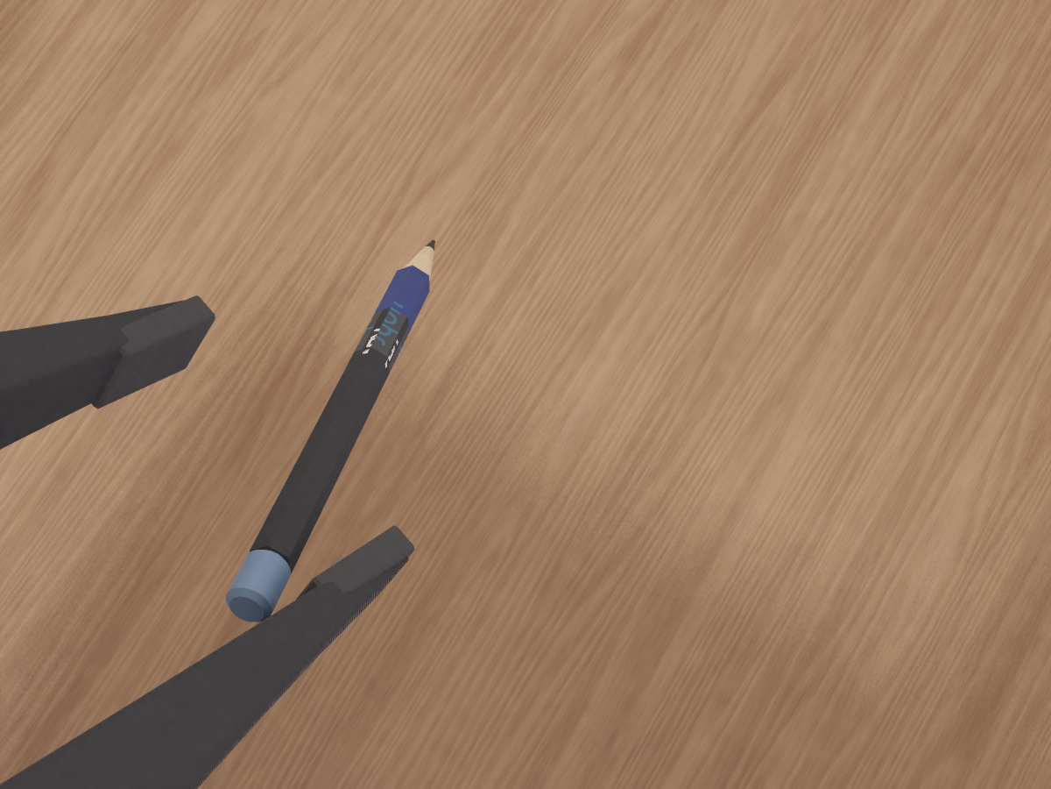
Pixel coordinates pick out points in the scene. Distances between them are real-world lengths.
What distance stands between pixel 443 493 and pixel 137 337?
114.0 centimetres

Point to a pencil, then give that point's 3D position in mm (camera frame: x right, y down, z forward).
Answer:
(329, 445), at (-34, 9, 267)

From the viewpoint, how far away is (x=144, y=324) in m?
0.256

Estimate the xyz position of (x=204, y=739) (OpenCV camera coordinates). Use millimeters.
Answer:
(-44, 47, 211)

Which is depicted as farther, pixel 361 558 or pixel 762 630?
pixel 762 630

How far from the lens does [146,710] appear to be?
209 mm

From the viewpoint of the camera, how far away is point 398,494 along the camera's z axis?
1.389m

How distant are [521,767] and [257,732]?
23.0cm

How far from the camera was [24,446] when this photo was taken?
4.599ft

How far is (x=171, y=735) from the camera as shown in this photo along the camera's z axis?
0.208m

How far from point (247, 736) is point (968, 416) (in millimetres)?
706

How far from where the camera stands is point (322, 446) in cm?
26.6

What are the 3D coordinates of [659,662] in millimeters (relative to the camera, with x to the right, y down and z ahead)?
(118, 234, 1346)

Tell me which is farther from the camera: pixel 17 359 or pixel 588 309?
pixel 588 309

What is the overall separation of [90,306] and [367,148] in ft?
0.988

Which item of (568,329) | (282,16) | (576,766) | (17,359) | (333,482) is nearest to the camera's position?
(17,359)

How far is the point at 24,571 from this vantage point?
136.9cm

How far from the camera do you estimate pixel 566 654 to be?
134.8cm
